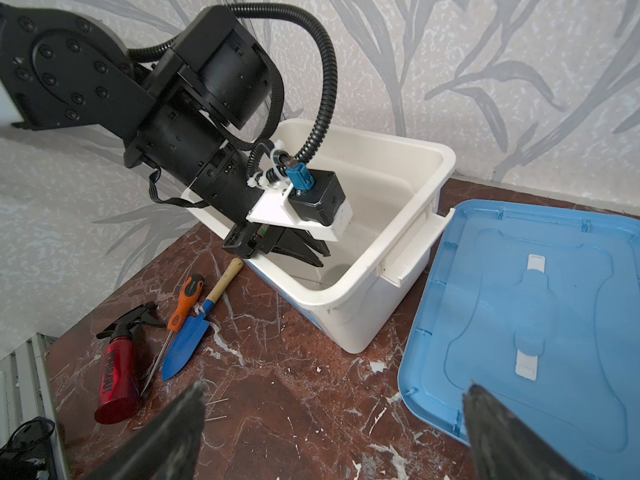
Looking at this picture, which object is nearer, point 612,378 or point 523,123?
point 612,378

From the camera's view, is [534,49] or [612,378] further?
[534,49]

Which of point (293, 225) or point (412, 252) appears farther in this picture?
point (412, 252)

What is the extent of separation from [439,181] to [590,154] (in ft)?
1.05

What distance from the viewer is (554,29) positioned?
0.34 meters

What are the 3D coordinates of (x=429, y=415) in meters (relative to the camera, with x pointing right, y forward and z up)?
(0.118, 0.285, -0.177)

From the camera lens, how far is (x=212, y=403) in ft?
1.21

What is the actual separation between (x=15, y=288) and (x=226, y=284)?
1.369 feet

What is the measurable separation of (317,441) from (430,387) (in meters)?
0.14

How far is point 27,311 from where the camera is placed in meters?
0.56

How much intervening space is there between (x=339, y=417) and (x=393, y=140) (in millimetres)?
325

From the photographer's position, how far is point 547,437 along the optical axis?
0.25 meters

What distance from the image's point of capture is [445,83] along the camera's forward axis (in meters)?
0.47

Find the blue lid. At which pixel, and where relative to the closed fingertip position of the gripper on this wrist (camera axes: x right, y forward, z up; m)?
[559,332], offset (0.272, 0.203, -0.048)

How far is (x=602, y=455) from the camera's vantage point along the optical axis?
22.8 centimetres

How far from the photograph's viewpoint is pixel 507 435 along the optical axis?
0.07 metres

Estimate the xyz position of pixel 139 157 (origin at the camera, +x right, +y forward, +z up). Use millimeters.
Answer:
(-152, 234, 65)

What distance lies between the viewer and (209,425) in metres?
0.36
